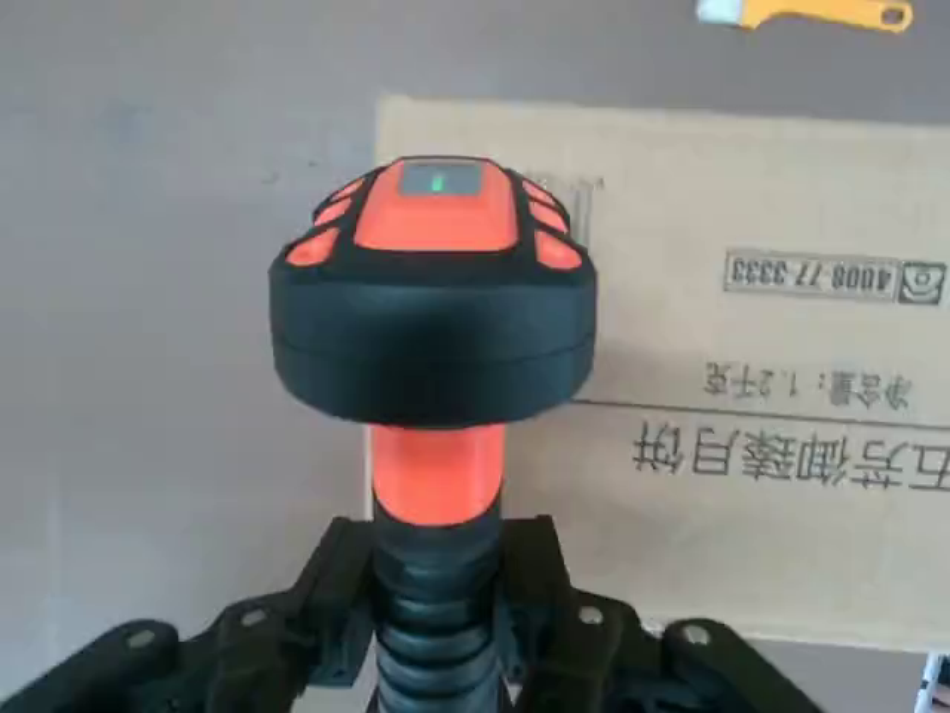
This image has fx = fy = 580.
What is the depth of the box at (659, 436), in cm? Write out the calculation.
Actual span ≈ 18.7 cm
Edge pixels: (651, 613), (676, 115)
Span in the image = √((676 - 651)² + (613 - 115)²) = 499 px
Depth = focal length × actual span / span in the image = 580 × 18.7 / 499 = 21.7 cm
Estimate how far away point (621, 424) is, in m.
0.21
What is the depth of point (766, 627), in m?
0.22
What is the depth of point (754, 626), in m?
0.22
